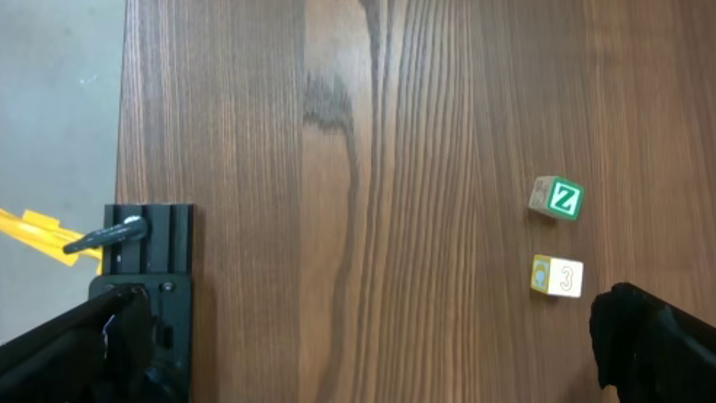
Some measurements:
(1) the depth at the green-faced cube at (558, 192)?
(A) 0.399 meters
(B) 0.745 meters
(C) 1.391 meters
(D) 2.597 meters
Solution: (A)
(2) What's the distance to the pale whitish block at (558, 272) from the camera position?
(A) 0.232 meters
(B) 0.392 meters
Solution: (B)
(3) left/right distance from the fingertips to the green-faced cube at (558, 192)
(A) 0.152 meters to the left
(B) 0.152 meters to the right
Solution: (B)
